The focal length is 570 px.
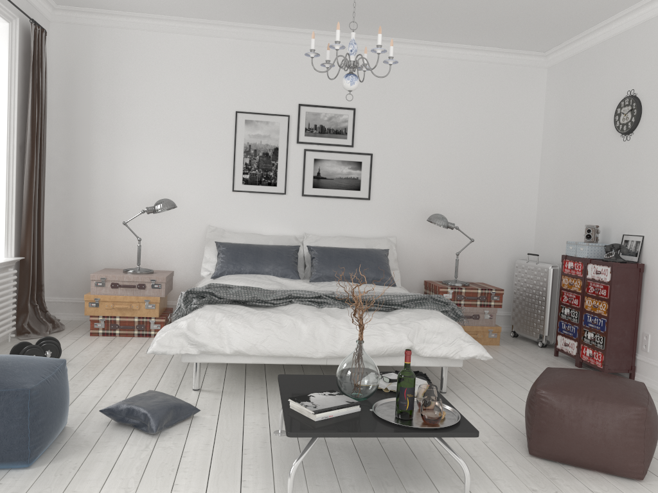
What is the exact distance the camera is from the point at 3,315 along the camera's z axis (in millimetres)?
4486

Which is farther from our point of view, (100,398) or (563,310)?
(563,310)

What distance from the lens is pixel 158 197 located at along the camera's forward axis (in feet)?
18.8

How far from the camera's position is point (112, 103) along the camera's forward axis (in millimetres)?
5601

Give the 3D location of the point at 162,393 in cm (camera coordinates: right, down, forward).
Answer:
(-95, 84, 324)

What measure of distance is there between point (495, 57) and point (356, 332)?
151 inches

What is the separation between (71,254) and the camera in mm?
5643

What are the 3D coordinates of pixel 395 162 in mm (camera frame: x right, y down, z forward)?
(703, -886, 6020)

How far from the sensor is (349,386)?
2.65m

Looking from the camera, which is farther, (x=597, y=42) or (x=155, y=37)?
(x=155, y=37)

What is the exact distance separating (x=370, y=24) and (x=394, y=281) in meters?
2.48

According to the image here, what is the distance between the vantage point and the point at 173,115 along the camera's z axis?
5.69m

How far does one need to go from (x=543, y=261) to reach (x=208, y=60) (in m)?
4.05

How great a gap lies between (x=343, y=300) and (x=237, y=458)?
166 cm

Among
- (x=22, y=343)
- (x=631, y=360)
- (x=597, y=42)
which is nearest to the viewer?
(x=22, y=343)

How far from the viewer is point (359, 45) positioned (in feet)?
19.3

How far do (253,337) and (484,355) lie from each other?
148 cm

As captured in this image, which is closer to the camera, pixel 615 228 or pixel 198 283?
pixel 615 228

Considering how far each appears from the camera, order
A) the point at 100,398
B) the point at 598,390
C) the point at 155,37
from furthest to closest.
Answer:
the point at 155,37, the point at 100,398, the point at 598,390

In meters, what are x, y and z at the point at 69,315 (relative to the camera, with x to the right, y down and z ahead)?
(-2.58, 0.69, 5.66)

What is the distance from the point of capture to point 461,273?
619cm

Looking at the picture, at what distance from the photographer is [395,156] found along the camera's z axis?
6.01 m

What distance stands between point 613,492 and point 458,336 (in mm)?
1364
